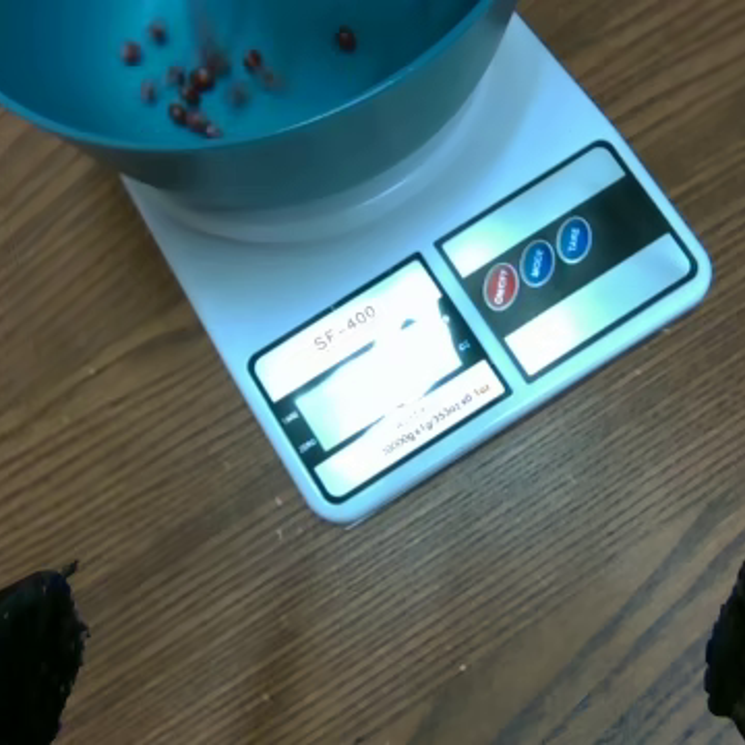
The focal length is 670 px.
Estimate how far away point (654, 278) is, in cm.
21.6
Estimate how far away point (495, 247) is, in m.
0.221
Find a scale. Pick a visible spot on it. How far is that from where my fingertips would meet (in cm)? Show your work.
Where the fingertips would meet: at (402, 612), depth ~ 9.5 cm
Scale: at (412, 303), depth ~ 21.9 cm
Ahead = object depth - fingertip depth = 21.9 - 9.5 = 12.4 cm
Right of the fingertips ~ 0.2 cm
Down from the fingertips ~ -5.7 cm
Straight-line distance = sqrt(ahead**2 + right**2 + down**2) = sqrt(12.4**2 + 0.2**2 + (-5.7)**2) = 13.6 cm
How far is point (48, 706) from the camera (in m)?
0.089
